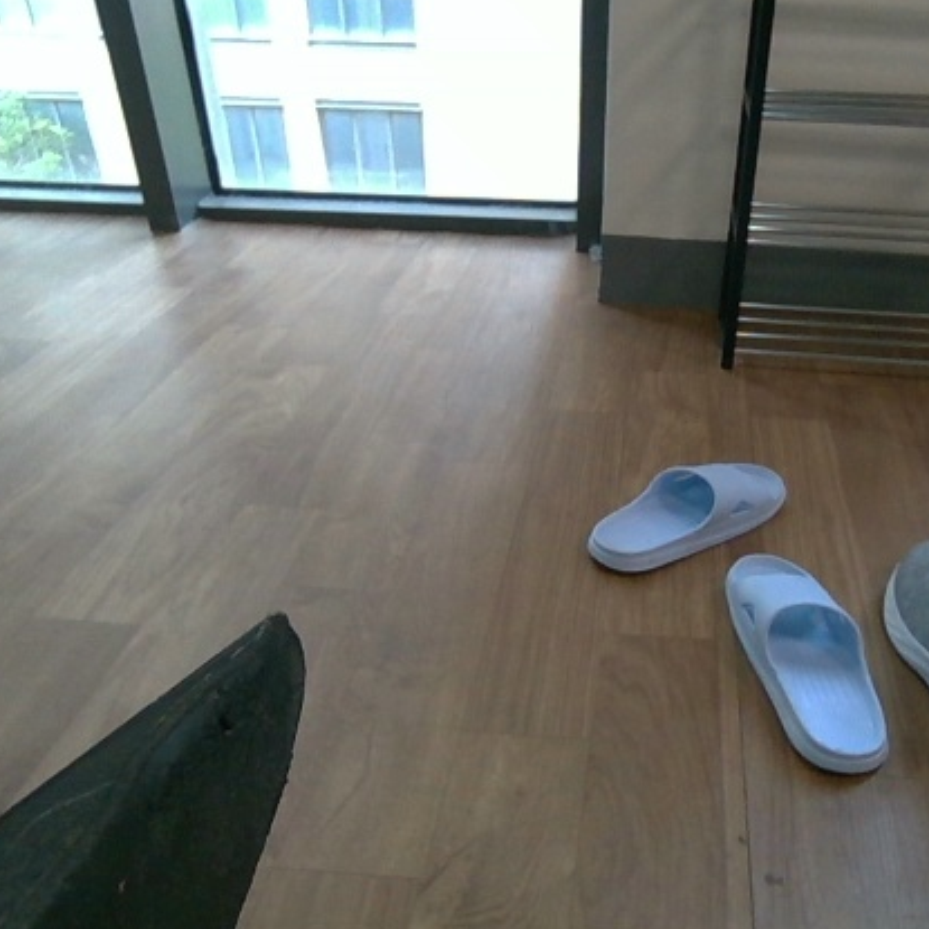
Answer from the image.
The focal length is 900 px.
Jaw opening for the angled slide near (804, 645)? No need to be exact. Say it as you would aloud.
ninety-six millimetres
I want to know how far the angled slide near (804, 645) is from the camera. No need to be exact. Say it as you would aloud.
seven hundred seventy-three millimetres
